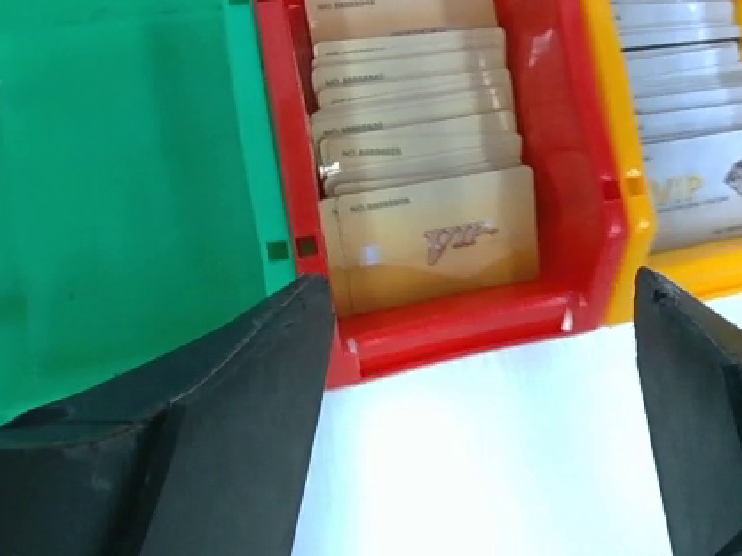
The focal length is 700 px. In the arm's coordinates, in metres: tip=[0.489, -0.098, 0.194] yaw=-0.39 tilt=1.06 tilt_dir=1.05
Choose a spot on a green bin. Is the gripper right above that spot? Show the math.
Green bin: pixel (94, 208)
Going straight down, the gripper lands at: (408, 308)
Error right in the image ≈ -0.130 m
Error up in the image ≈ 0.042 m
Image right, in the arm's axes = (cos(yaw), sin(yaw)) = (cos(-0.39), sin(-0.39)) = (0.925, -0.380)
Image up, in the arm's axes = (-sin(yaw), cos(yaw)) = (0.380, 0.925)
Move = error right * image right + error up * image up = -0.130 * (0.925, -0.380) + 0.042 * (0.380, 0.925) = (-0.104, 0.088) m
Target = tip + move = (0.489, -0.098) + (-0.104, 0.088) = (0.385, -0.010) m
Distance to move = sqrt((-0.104)^2 + 0.088^2) = 0.136 m
Lined up (within 0.02 m)? 0.136 >= 0.02, so no
